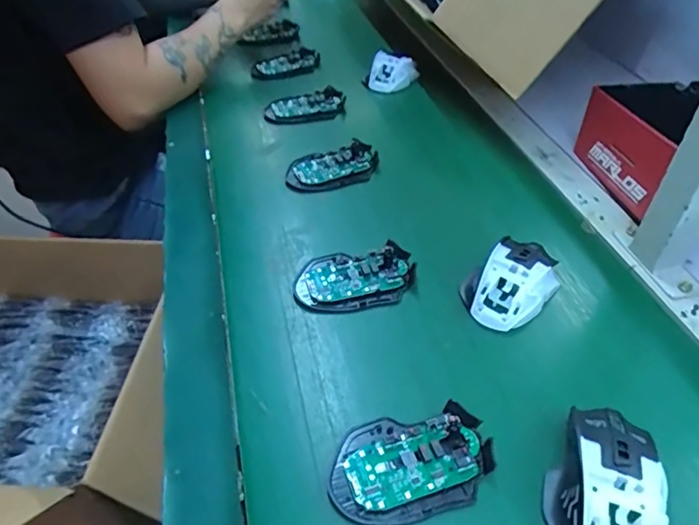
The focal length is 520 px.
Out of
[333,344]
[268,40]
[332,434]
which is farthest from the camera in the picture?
[268,40]

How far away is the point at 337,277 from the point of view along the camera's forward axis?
1.608 feet

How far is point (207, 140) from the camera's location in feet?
2.260

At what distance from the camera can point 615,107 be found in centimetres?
61.0

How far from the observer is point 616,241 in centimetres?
54.4

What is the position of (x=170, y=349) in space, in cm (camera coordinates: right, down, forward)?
(-15.6, 7.5, 44.8)

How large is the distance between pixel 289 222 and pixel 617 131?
1.328 ft

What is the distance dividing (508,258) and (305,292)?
0.191 meters

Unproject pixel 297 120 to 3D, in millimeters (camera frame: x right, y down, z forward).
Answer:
(-72, -198, 715)

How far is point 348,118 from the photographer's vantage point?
0.710 meters

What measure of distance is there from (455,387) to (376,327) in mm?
87

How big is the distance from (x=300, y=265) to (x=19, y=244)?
0.553 meters

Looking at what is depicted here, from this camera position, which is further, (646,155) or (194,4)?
(194,4)

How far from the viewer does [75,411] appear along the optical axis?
71.5 cm

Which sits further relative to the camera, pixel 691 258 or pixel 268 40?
pixel 268 40

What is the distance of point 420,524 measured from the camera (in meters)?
0.339

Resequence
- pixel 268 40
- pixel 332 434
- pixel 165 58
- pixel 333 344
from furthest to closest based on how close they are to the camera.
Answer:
1. pixel 268 40
2. pixel 165 58
3. pixel 333 344
4. pixel 332 434

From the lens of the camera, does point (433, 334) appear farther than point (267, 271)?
No

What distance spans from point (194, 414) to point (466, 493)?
0.692 feet

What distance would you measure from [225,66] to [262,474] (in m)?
0.632

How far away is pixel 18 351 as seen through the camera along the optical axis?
2.603ft

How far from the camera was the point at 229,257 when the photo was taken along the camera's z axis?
54.4 cm

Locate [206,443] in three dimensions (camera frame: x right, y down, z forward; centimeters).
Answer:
(-10.7, 13.5, 38.5)
